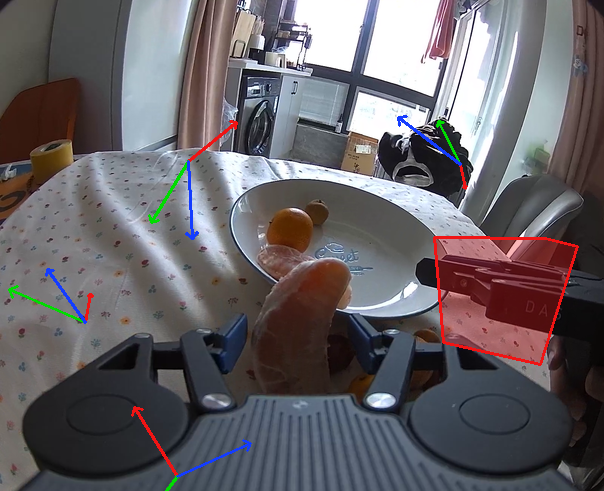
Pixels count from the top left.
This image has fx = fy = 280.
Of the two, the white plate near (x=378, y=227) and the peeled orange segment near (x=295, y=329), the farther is the white plate.
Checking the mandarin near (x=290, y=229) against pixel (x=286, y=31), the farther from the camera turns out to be pixel (x=286, y=31).
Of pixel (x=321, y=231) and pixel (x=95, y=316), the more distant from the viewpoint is pixel (x=321, y=231).
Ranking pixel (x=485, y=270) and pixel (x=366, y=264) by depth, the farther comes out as pixel (x=366, y=264).
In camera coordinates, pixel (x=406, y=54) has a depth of 201 cm.
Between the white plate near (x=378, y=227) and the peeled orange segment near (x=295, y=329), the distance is 22 cm.
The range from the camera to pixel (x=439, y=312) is 24 cm.
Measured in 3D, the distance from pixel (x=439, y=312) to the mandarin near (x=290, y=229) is 16 cm.
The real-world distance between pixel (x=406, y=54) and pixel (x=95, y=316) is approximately 289 cm.
